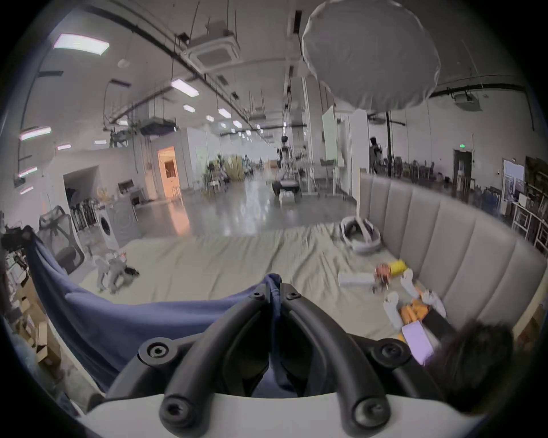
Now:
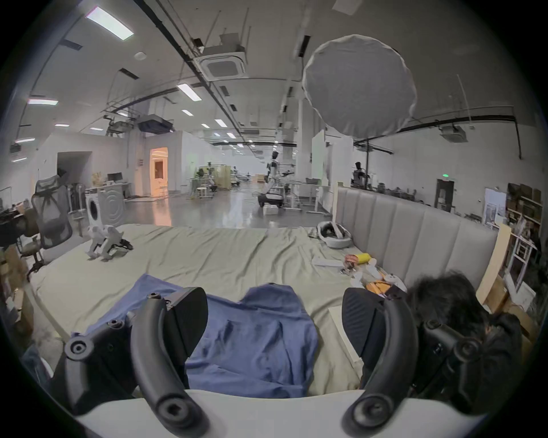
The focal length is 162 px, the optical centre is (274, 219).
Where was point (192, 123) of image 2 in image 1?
[195, 117]
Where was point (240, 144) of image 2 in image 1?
[248, 131]
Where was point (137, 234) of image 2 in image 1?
[144, 254]
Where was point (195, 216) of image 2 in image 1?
[212, 211]
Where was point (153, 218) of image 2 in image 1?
[171, 219]
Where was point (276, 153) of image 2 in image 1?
[285, 137]
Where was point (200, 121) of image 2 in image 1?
[203, 114]
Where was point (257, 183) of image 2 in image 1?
[270, 169]
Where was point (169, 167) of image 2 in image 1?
[178, 166]
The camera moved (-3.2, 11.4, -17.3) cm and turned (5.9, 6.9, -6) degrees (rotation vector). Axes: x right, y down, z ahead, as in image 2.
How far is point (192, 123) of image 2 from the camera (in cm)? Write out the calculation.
Same point in image 1: (195, 117)
Lens distortion: too large to triangulate
Depth ≈ 639.0 cm
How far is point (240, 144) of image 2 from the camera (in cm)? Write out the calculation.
Same point in image 1: (248, 131)
Lens distortion: too large to triangulate
Depth ≈ 714.8 cm
